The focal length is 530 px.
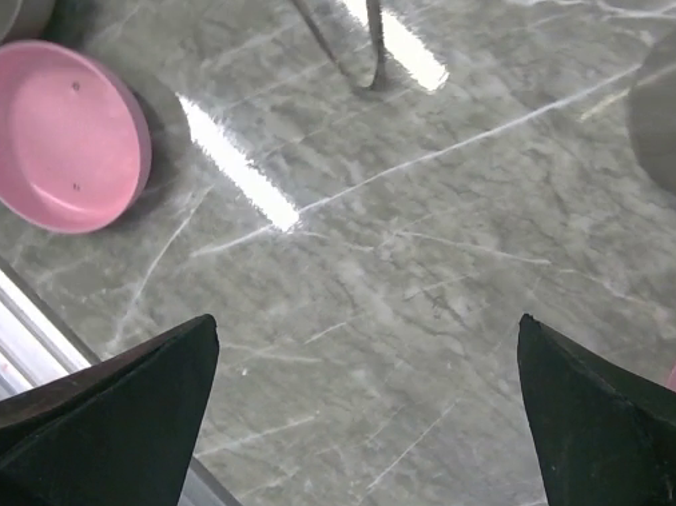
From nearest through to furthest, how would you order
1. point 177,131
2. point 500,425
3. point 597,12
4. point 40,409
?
point 40,409 → point 597,12 → point 500,425 → point 177,131

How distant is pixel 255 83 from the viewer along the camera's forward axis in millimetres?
328

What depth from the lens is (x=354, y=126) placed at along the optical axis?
12.49 inches

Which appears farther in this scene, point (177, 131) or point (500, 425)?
point (177, 131)

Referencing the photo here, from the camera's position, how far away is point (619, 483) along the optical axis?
0.261 ft

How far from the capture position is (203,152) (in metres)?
0.341

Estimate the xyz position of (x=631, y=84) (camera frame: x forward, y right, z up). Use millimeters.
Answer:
(280, 163, 94)

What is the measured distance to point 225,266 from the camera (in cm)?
34.7

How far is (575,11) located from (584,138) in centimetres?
7.0

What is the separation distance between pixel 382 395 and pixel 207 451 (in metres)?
0.132

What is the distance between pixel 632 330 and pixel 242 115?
269mm

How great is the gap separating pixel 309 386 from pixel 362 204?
0.406ft

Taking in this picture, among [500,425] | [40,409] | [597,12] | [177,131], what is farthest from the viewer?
[177,131]

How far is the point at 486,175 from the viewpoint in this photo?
0.304 meters

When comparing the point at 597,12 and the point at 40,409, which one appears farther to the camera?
the point at 597,12

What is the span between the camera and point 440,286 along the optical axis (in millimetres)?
318

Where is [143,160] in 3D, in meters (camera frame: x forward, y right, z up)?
(0.325, -0.115, 0.055)

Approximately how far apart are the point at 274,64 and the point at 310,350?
179mm

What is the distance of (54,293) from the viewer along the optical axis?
0.379 meters

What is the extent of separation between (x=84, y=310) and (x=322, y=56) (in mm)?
235

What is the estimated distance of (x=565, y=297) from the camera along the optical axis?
302 millimetres

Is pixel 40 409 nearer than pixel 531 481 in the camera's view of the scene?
Yes

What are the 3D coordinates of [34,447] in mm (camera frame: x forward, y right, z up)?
(77, -43, -28)
